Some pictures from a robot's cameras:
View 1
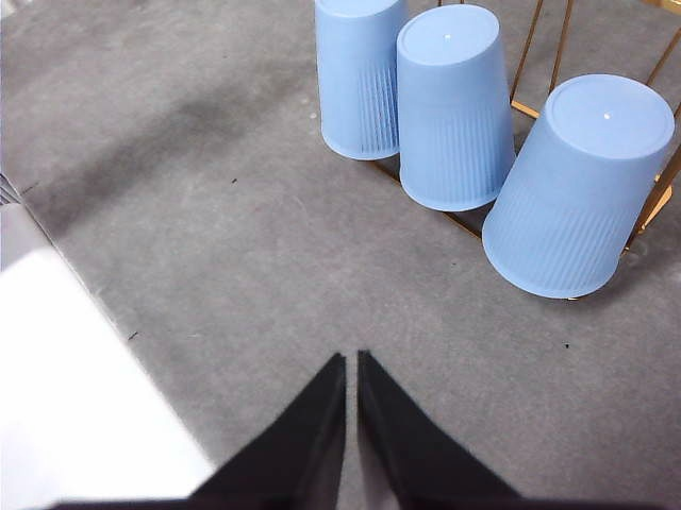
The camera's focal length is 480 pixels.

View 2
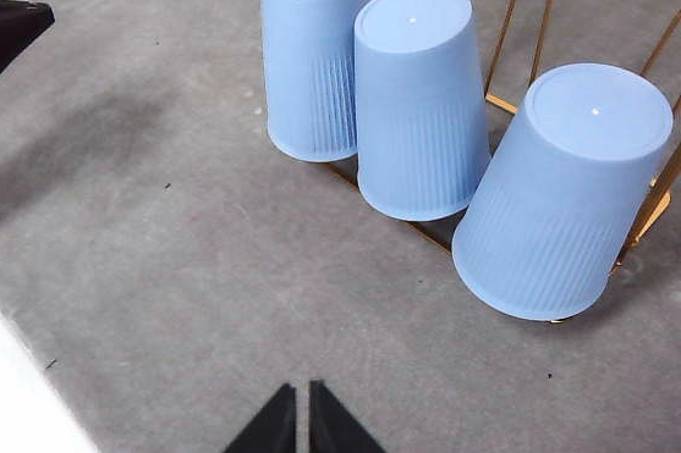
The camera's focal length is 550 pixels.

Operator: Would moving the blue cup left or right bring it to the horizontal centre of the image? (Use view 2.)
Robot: Left
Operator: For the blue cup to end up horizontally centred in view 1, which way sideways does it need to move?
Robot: Left
